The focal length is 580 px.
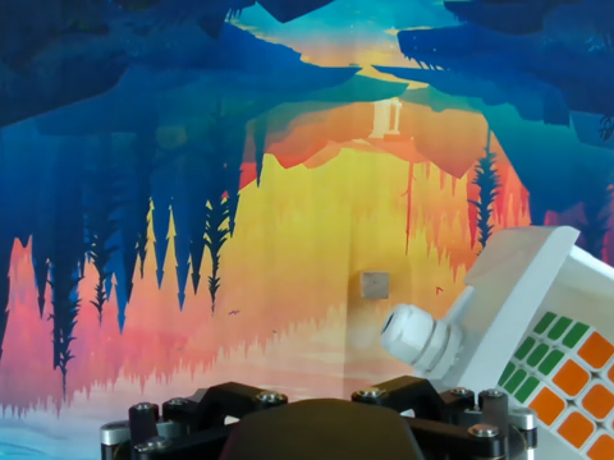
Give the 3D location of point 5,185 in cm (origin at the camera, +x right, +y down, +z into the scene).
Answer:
(-22.9, -3.4, 44.9)

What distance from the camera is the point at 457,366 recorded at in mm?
270

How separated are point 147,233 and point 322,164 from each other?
14.5 centimetres

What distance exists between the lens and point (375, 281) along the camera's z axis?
433 millimetres

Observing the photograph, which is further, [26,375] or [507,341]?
[26,375]

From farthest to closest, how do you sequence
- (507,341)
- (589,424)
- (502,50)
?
(502,50) → (589,424) → (507,341)

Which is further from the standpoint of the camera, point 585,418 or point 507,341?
point 585,418

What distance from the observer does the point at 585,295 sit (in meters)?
0.296

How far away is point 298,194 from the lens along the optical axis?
447mm

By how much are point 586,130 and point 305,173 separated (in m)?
0.219

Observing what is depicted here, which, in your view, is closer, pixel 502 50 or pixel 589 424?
pixel 589 424

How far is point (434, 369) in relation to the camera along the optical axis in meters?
0.282

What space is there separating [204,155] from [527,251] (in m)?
0.262

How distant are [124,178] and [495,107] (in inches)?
11.41

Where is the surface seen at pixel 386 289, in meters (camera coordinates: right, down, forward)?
(0.060, 0.045, 0.431)

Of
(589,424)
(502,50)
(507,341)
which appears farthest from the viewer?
(502,50)

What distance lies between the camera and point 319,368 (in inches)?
17.57

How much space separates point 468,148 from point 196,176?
0.692 feet

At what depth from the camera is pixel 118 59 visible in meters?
0.447

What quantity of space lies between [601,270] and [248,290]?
262mm

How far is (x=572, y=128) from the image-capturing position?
44.2cm

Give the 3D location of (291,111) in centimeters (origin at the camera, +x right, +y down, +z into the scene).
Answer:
(-1.2, -9.1, 44.6)

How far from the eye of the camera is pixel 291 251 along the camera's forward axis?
0.447 meters
